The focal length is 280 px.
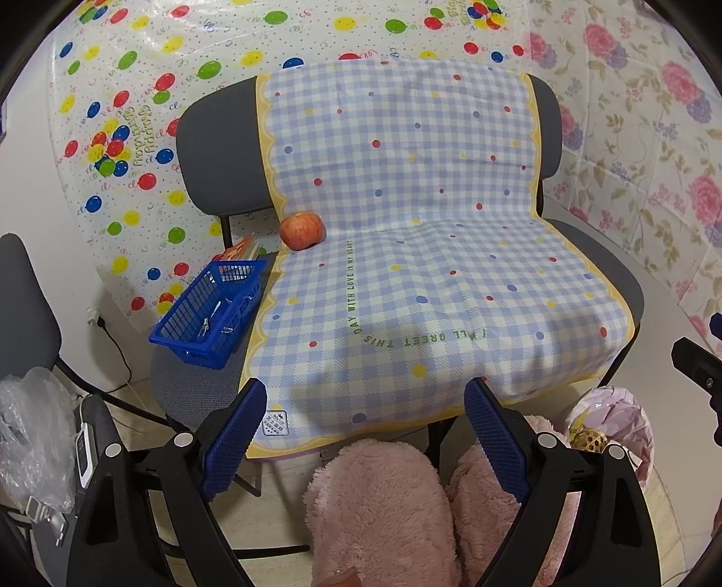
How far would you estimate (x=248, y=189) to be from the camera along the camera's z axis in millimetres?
467

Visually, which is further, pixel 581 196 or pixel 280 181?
pixel 581 196

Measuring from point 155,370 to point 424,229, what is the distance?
0.517 meters

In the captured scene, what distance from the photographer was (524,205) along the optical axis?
540 mm

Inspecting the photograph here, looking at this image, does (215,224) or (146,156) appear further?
(215,224)

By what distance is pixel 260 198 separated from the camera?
19.04 inches

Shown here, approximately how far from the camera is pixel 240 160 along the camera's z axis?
0.433 m

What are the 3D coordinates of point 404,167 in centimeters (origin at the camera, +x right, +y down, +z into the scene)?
(7.8, -26.3, 47.5)

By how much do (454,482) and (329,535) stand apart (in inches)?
5.99

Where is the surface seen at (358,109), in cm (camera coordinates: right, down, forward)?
(-0.9, -35.0, 40.3)

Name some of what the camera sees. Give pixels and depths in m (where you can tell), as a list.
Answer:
- red apple (301, 230): 0.476 m
- blue plastic basket (212, 312): 0.388 m
- clear plastic bag (32, 434)
- checked cloth (420, 271): 0.392 m

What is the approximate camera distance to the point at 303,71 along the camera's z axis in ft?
1.212

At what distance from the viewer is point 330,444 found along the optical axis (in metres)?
0.291

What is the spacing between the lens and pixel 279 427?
0.875 feet

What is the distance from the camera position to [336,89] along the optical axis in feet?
1.263

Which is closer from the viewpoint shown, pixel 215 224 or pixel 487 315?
pixel 487 315

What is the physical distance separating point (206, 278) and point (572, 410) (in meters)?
0.674

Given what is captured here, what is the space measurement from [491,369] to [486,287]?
0.122m
